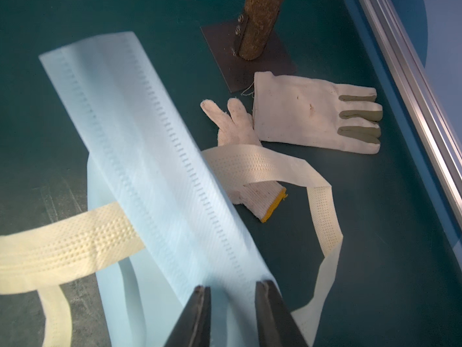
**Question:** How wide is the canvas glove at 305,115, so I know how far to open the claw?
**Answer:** To fit around the canvas glove at 305,115, the fingers should spread 13.2 centimetres.

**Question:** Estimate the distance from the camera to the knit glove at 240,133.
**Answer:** Judging by eye, the knit glove at 240,133 is 36.5 centimetres from the camera.

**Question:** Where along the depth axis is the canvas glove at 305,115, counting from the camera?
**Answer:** The distance between the lens and the canvas glove at 305,115 is 39.8 centimetres.

